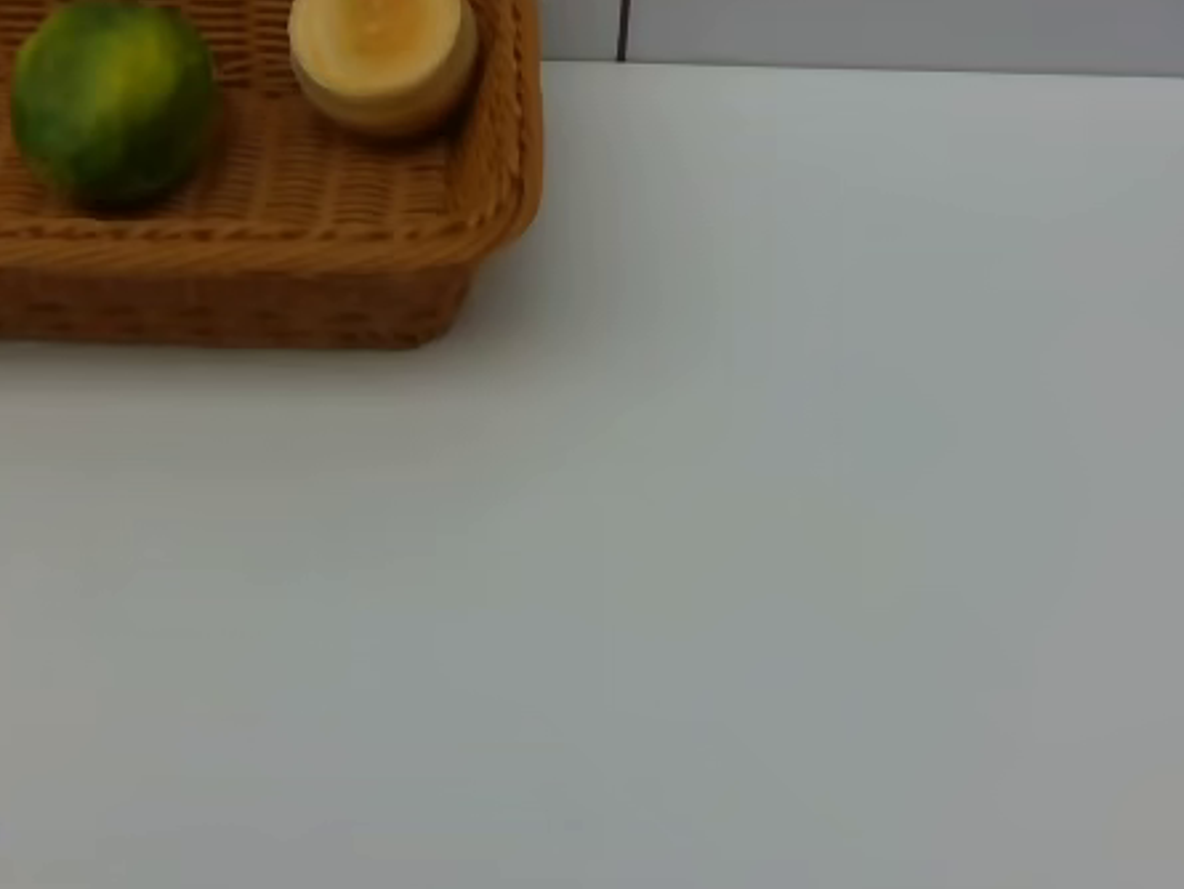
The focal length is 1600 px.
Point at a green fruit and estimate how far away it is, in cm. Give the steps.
Location: (115, 97)
Opposite edges: (11, 102), (216, 102)
Apparent size = 216 - 11 = 205 px
Physical size: about 6.9 cm
Distance from the camera = focal length * physical size / apparent size = 1600 * 6.9 / 205 = 53.9 cm
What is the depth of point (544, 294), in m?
0.557
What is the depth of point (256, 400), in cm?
52.0
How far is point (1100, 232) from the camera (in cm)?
58.2
